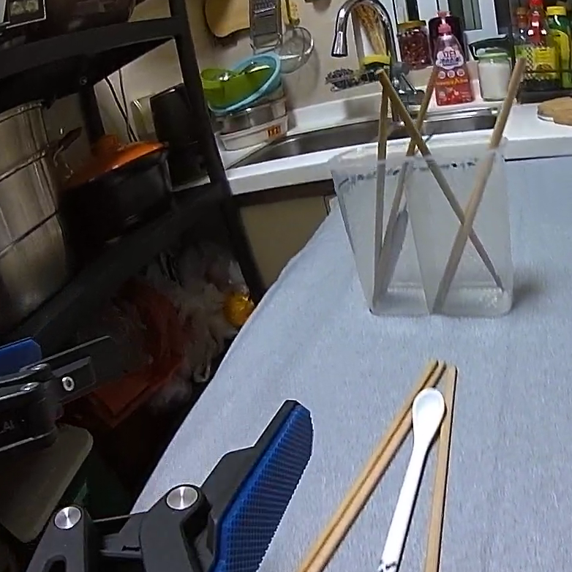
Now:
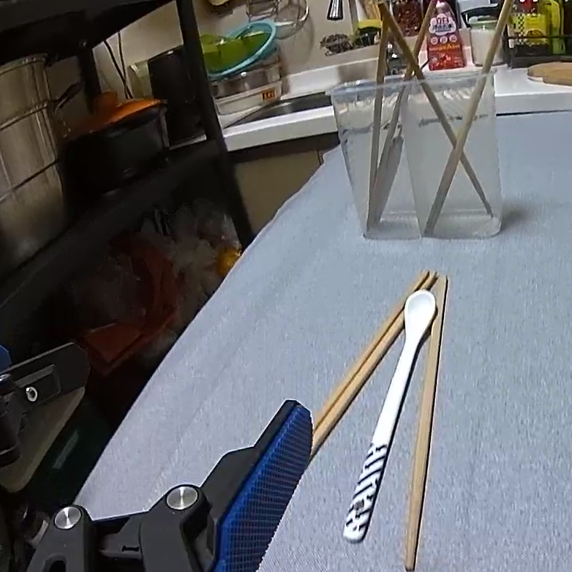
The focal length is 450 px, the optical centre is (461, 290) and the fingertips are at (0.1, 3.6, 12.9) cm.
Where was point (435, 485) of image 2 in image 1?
out of view
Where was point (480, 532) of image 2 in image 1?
out of view
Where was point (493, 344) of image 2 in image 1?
[503, 449]
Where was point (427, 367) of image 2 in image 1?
[436, 475]
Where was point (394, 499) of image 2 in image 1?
out of view
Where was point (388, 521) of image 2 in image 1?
out of view
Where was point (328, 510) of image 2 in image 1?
out of view
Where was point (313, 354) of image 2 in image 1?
[320, 453]
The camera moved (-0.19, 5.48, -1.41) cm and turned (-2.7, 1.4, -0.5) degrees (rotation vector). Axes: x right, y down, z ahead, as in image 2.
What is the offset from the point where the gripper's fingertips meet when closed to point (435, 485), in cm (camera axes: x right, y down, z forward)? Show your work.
In image 1: out of view, so can't triangulate
Depth ≈ 21.3 cm
Right of the camera ≈ -1.3 cm
Down from the camera ≈ 9.9 cm
Offset = (right, down, depth) - fingertips = (-1.3, 9.9, 21.3) - (0.1, 3.6, 12.9) = (-1.4, 6.3, 8.4) cm
Is that point where the fingertips would close? no
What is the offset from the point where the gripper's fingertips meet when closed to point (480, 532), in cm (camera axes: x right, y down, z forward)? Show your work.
In image 1: out of view, so can't triangulate
Depth ≈ 18.8 cm
Right of the camera ≈ 0.9 cm
Down from the camera ≈ 11.3 cm
Offset = (right, down, depth) - fingertips = (0.9, 11.3, 18.8) - (0.1, 3.6, 12.9) = (0.8, 7.7, 5.9) cm
Is that point where the fingertips would close? no
